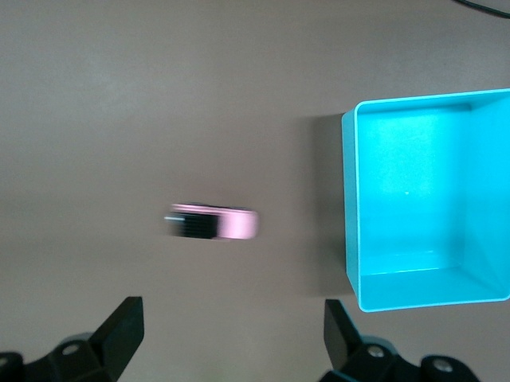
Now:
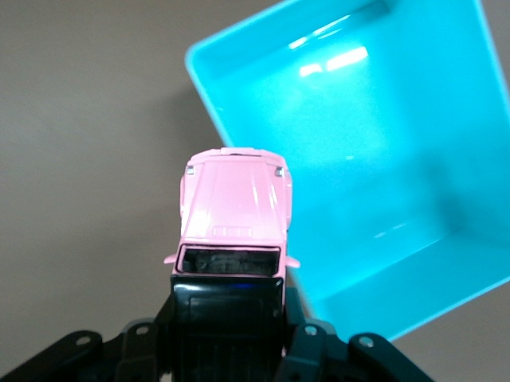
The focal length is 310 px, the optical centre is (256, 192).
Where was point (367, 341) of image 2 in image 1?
on the gripper
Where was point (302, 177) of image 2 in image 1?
[382, 197]
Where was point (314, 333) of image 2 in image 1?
on the gripper
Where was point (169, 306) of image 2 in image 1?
on the gripper
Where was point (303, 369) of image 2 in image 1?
on the gripper
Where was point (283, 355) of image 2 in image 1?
on the gripper
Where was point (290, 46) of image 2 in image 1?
[400, 114]
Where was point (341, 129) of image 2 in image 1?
[416, 174]
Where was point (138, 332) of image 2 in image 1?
on the gripper
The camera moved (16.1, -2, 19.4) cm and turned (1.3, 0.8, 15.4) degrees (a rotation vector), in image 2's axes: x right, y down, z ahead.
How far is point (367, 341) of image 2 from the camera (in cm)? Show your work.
Match in image 1: it moves with the camera, so can't triangulate
Depth ≈ 10.6 cm
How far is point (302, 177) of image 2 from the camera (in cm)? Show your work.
Match in image 1: (382, 197)
Lens distortion: small
With the camera's turn undone = (382, 197) rotated by (-1.3, -0.8, -15.4) degrees = (375, 171)
Disparity in x = 375 - 302 = 73 px
Pixels from centre = 375 - 256 = 119 px
Depth = (focal length * move right - pixels from centre * move ahead) / disparity = (310 * 16.1 - 119 * 19.4) / 73 = (4991 - 2308.6) / 73 = 2682.4 / 73 = 36.7 cm
